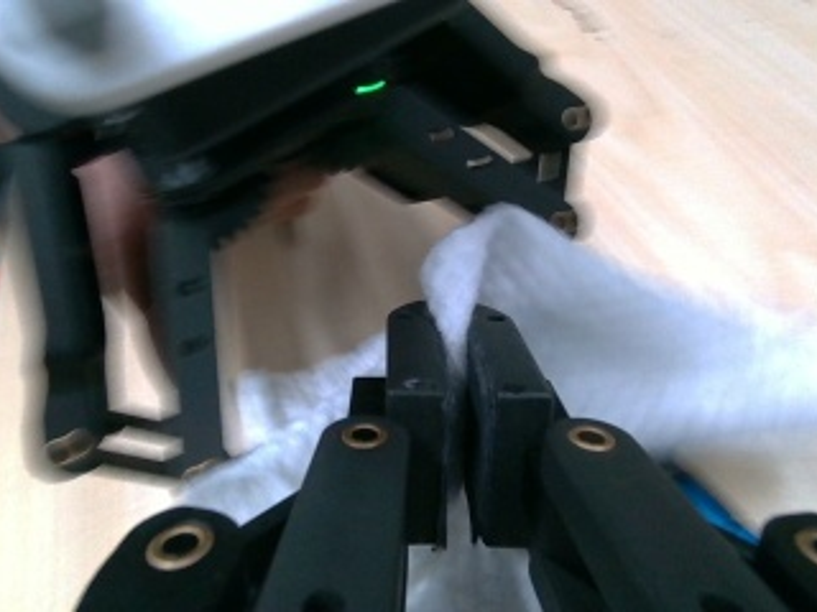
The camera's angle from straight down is 35 degrees.
